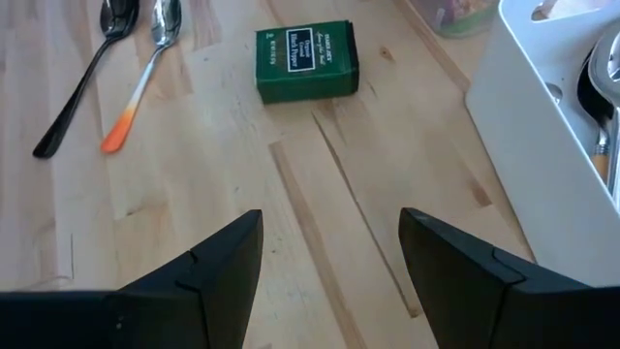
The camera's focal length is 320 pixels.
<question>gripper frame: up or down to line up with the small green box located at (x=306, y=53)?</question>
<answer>Up.</answer>
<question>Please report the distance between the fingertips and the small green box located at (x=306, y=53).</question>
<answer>Approximately 0.180 m.</answer>
